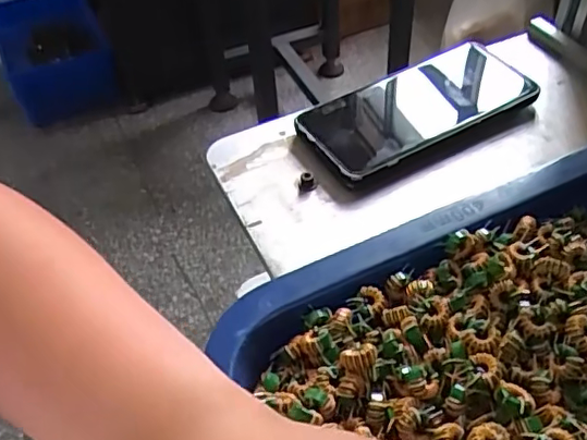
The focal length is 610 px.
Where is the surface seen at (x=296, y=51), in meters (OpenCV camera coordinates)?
(0.011, -0.528, 1.920)

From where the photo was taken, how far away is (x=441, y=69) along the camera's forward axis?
46.3cm

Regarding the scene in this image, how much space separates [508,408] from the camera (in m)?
0.235

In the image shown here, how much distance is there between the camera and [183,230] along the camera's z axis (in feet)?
5.092

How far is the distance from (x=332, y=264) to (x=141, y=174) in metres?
1.517

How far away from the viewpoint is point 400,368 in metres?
0.259

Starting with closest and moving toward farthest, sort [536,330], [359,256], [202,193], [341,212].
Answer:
[536,330] < [359,256] < [341,212] < [202,193]

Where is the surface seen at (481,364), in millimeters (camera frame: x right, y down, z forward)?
(77, 59, 247)

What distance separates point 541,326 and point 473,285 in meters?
0.037

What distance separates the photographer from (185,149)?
173.1cm

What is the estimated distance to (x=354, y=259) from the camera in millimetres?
297

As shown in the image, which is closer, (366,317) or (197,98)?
(366,317)

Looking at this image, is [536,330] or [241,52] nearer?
[536,330]

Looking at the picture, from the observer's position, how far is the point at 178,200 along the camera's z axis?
1.586 m

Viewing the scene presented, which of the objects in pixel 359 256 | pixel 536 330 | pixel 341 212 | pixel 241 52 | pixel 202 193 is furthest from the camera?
pixel 241 52

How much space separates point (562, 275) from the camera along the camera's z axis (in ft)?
0.928

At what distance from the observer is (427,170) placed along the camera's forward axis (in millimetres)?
395

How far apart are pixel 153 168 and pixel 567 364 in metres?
1.580

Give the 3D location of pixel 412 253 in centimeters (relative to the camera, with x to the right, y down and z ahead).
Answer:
(5.8, 1.6, 29.9)

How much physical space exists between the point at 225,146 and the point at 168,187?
1271 millimetres

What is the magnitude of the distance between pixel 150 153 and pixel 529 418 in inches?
63.06

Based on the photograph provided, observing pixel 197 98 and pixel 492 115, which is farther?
pixel 197 98

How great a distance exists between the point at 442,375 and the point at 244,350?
87mm
